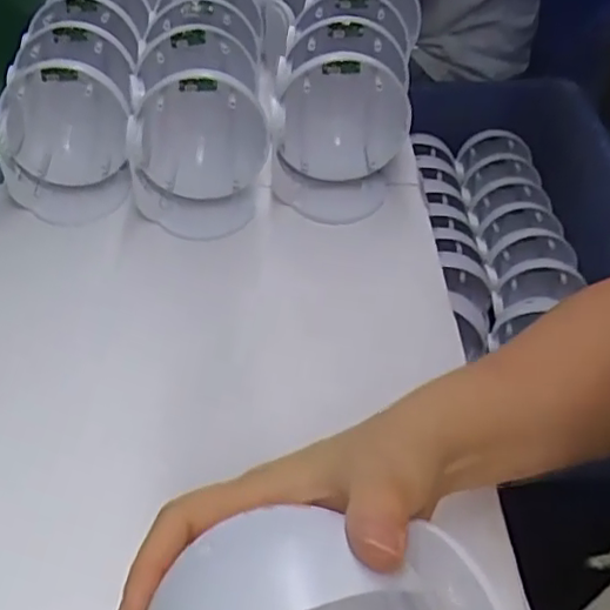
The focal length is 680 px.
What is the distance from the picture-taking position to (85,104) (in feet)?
1.832

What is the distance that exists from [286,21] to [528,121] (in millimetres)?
478

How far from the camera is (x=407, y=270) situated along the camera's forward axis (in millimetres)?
526

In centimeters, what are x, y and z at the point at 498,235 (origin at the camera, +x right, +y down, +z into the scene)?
(25.1, -9.2, 91.3)

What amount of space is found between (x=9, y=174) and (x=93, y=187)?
7.0cm

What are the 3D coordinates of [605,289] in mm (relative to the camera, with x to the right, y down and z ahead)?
(176, -10, 422)

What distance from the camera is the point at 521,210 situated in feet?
2.970

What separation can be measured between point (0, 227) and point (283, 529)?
0.414m

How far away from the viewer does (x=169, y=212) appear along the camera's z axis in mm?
558

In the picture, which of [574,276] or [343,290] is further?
[574,276]

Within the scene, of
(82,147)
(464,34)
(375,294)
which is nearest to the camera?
(375,294)

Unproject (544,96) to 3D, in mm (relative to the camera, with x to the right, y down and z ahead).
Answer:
(338, -296, 979)

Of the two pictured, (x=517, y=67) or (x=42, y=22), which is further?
(x=517, y=67)

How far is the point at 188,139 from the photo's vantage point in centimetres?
56.1

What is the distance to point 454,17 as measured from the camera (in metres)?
0.931

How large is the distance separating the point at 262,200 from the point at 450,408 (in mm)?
292

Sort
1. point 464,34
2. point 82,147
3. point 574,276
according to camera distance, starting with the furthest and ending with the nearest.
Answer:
point 464,34 > point 574,276 > point 82,147

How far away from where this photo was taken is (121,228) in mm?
556

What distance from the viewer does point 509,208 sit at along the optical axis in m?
0.915

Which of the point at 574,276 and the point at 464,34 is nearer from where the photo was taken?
the point at 574,276

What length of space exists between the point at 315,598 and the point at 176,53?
1.535ft

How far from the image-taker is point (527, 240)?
34.54 inches

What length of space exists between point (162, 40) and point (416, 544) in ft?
1.434
